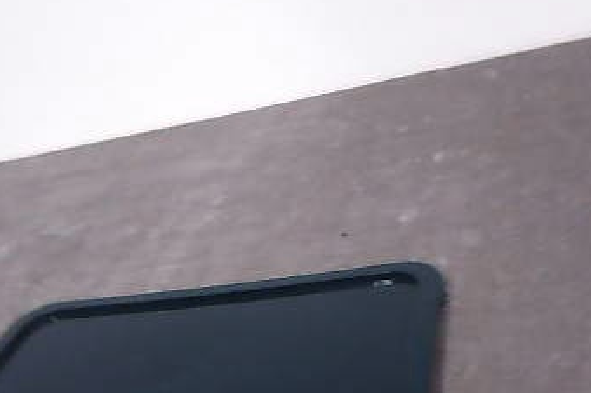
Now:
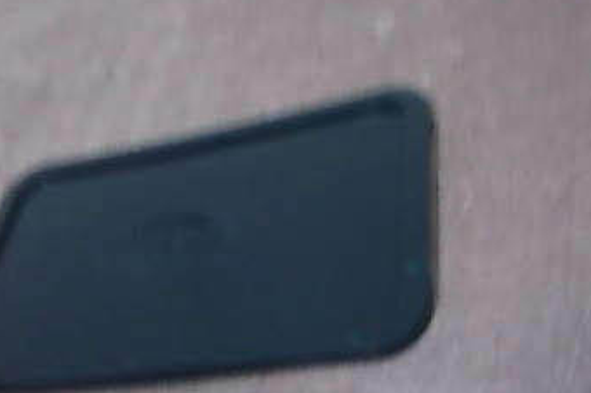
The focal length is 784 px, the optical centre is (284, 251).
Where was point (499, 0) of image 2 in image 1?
[520, 204]
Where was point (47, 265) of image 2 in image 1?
[36, 390]
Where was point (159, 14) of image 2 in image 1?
[199, 193]
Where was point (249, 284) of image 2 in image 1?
out of view
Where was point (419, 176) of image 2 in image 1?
[426, 339]
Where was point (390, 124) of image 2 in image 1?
[402, 293]
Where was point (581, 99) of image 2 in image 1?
out of view
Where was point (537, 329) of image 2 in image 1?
out of view
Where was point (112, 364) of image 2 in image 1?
out of view
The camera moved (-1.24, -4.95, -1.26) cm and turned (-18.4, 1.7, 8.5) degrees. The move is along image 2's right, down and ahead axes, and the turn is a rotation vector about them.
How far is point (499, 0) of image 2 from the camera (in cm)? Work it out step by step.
Same point in image 1: (520, 204)
Lens distortion: small
Corrected for the turn = (520, 204) rotated by (18.4, -1.7, -8.5) degrees = (483, -97)
Shift in y = -97 - 0 = -97 px
Pixels from centre = -97 - 251 = -348 px
Depth = (focal length * move down - pixels from centre * move ahead) / shift = (784 * (-4.95) - (-348) * (-1.26)) / (-97) = (-3880.8 - 438.48) / (-97) = -4319.28 / (-97) = 44.5 cm
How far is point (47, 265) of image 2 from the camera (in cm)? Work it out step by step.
Same point in image 1: (36, 390)
Lens distortion: small
Corrected for the turn = (36, 390) rotated by (18.4, -1.7, -8.5) degrees = (18, 174)
Shift in y = 174 - 265 = -91 px
Pixels from centre = 174 - 251 = -77 px
Depth = (focal length * move down - pixels from centre * move ahead) / shift = (784 * (-4.95) - (-77) * (-1.26)) / (-91) = (-3880.8 - 97.02) / (-91) = -3977.82 / (-91) = 43.7 cm
